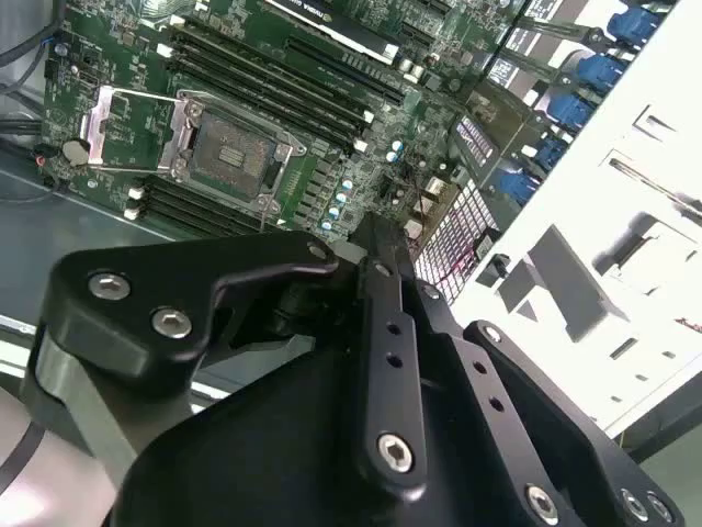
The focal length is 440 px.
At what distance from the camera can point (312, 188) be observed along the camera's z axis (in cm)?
35.0

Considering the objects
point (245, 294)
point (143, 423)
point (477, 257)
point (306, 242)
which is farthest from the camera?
point (477, 257)

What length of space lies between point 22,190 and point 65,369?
0.355m

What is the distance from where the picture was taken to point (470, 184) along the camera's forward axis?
1.004 ft

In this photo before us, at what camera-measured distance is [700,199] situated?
0.361 m

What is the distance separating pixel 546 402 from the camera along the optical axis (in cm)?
9.6

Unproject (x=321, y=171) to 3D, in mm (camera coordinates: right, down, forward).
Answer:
(-22, -71, 345)

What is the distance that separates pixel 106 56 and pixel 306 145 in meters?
0.155

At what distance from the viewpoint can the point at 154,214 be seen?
37.1 centimetres

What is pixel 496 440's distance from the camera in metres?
0.071

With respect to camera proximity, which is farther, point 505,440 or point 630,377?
point 630,377

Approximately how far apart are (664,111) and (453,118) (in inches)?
5.95

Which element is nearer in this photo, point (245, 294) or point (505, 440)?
point (505, 440)

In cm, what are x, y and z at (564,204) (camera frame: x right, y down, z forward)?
(9.7, -2.5, 19.4)

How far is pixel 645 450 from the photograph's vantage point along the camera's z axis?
1.801 m

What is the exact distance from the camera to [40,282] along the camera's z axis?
0.283 metres

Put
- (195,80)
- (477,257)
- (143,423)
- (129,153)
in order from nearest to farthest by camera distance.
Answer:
(143,423) < (477,257) < (195,80) < (129,153)

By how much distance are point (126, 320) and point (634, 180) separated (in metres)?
0.401

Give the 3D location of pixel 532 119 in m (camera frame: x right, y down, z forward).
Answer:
(0.092, -0.071, 0.216)

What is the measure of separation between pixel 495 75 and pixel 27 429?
504mm

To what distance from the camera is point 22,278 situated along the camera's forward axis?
278 mm

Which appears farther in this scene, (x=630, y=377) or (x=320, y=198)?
(x=630, y=377)

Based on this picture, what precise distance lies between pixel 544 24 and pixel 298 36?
0.514ft
